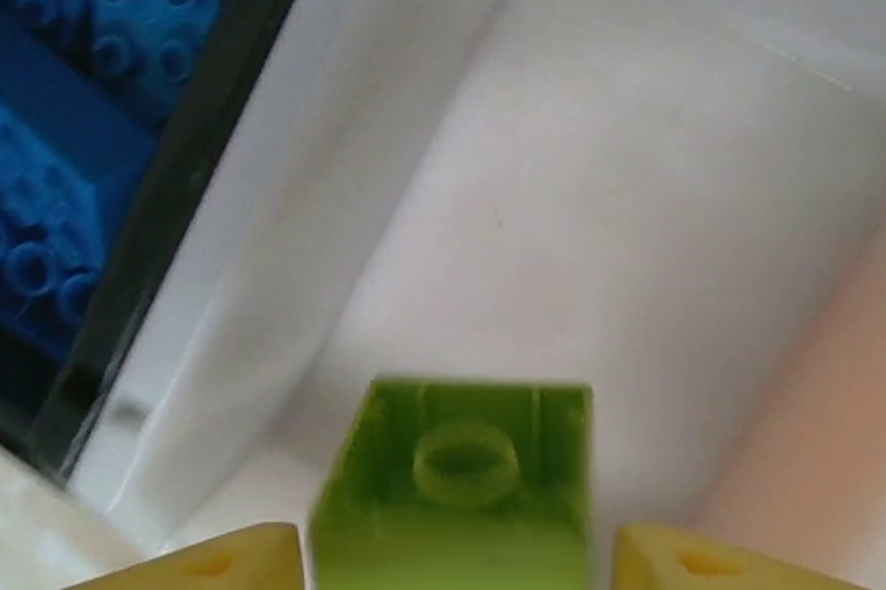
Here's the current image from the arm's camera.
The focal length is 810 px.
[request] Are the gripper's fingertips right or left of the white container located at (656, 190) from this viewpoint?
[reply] left
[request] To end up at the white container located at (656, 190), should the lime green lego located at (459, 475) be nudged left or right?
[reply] right
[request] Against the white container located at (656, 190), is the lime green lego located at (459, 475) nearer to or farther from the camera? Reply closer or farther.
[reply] closer
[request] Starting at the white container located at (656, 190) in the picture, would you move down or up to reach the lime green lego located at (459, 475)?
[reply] down
